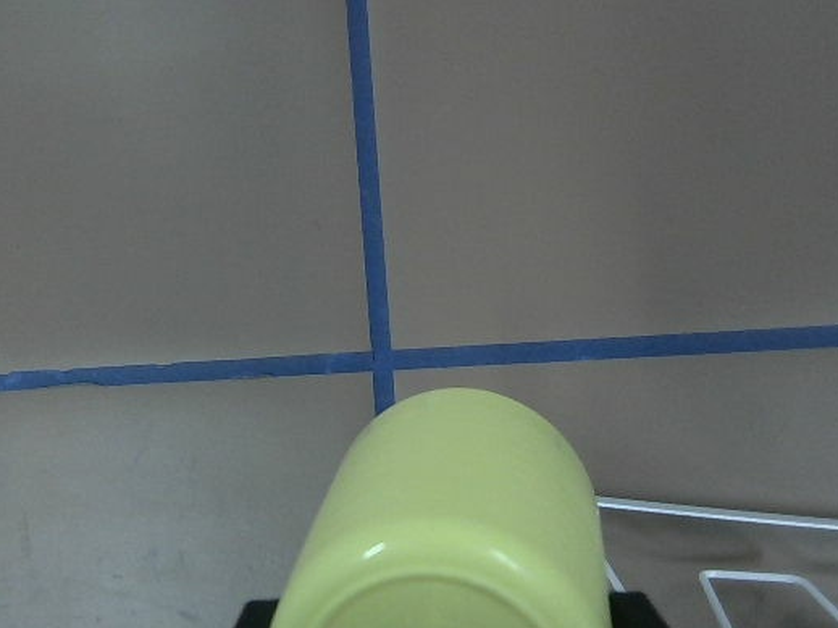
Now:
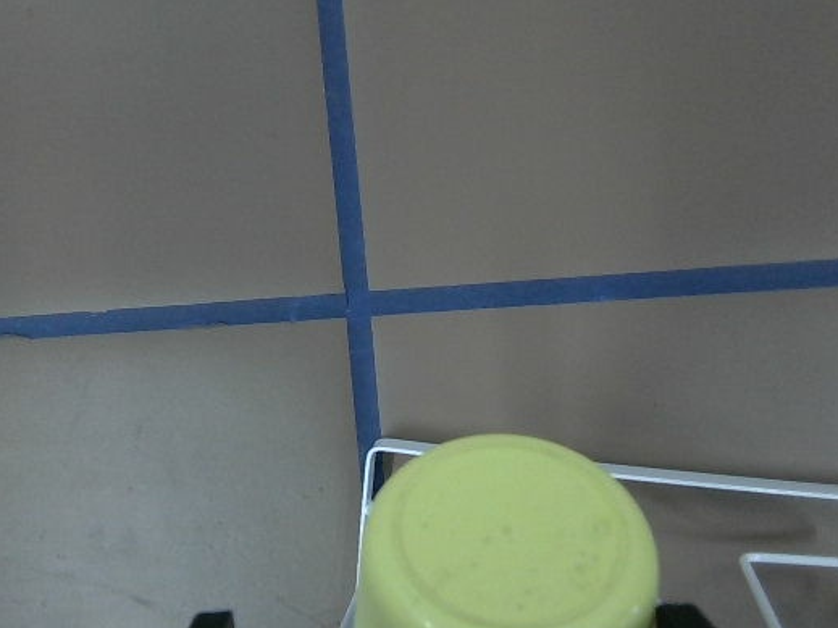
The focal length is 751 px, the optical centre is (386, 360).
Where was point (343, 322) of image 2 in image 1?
[369, 375]
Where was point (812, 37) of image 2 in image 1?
[744, 156]
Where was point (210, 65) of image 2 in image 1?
[267, 167]
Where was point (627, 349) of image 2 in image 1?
[603, 400]
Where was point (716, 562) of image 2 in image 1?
[680, 579]
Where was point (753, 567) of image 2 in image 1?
[710, 582]
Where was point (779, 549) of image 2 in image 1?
[731, 568]
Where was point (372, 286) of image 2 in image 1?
[394, 346]
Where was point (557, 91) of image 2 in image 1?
[545, 193]
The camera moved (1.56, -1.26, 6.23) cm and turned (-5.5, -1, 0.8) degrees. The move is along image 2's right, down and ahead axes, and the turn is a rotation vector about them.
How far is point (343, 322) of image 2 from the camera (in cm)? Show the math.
Same point in image 1: (369, 375)
Lens distortion: small
Corrected for the turn = (369, 375) rotated by (5.5, 1, -0.8) degrees = (382, 303)
Shift in x = 382 − 343 = 39 px
Pixels from centre = 382 − 386 = -4 px
Depth = (focal length × move right − pixels from centre × move ahead) / shift = (751 × 1.56 − (-4) × 6.23) / 39 = (1171.56 − (-24.92)) / 39 = 1196.48 / 39 = 30.7 cm
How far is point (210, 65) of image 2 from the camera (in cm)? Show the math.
Same point in image 1: (267, 167)
Lens distortion: small
Corrected for the turn = (267, 167) rotated by (5.5, 1, -0.8) degrees = (274, 90)
Shift in x = 274 − 210 = 64 px
Pixels from centre = 274 − 386 = -112 px
Depth = (focal length × move right − pixels from centre × move ahead) / shift = (751 × 1.56 − (-112) × 6.23) / 64 = (1171.56 − (-697.76)) / 64 = 1869.32 / 64 = 29.2 cm
